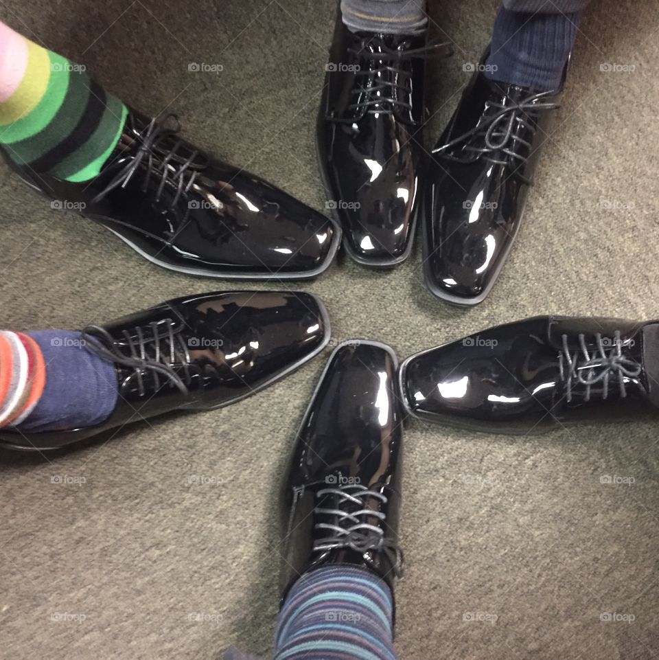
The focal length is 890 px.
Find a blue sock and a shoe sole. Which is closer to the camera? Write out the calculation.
Blue sock: at (71, 384), depth ~ 71.1 cm
Shoe sole: at (214, 272), depth ~ 81.5 cm
Compare the depths: 71.1 < 81.5
Closer to the camera: blue sock
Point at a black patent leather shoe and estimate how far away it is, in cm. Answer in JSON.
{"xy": [195, 209], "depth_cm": 77.9}
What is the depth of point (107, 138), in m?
0.729
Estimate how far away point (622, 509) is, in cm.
82.9
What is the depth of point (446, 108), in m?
0.857
